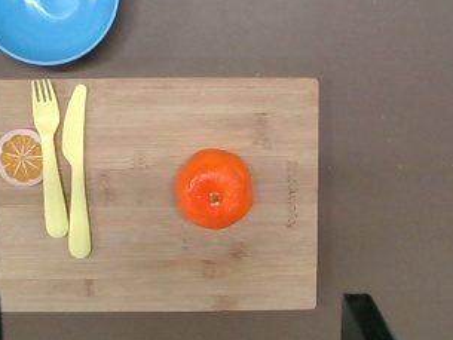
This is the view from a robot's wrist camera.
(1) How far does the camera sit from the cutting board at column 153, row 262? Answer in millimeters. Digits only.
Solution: 580
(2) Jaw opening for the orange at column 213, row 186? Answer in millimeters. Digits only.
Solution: 70
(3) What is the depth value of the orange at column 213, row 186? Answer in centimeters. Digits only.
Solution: 52.0
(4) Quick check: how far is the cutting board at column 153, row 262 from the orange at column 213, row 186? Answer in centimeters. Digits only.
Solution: 12.1
